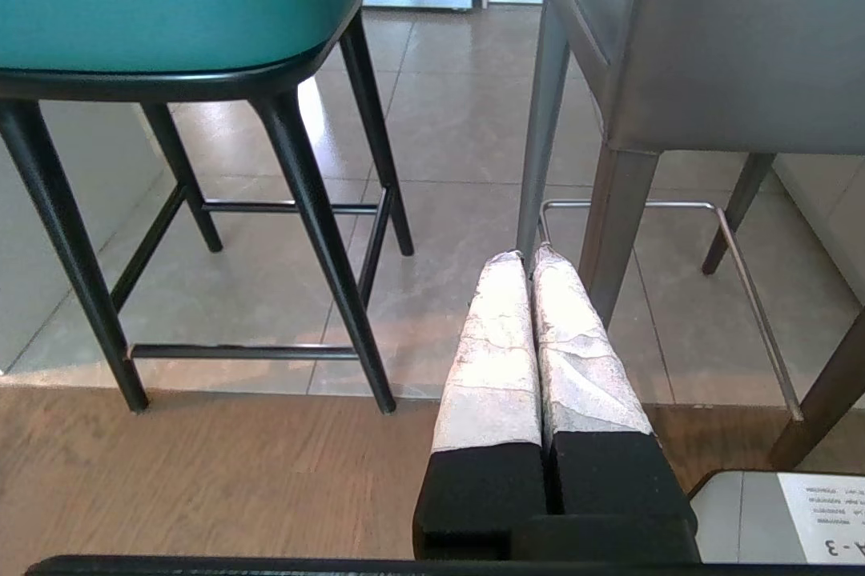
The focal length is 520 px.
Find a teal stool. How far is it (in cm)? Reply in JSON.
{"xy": [150, 53], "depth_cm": 38.6}
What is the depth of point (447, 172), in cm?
133.3
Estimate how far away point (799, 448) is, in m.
0.763
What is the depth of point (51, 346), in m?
0.916
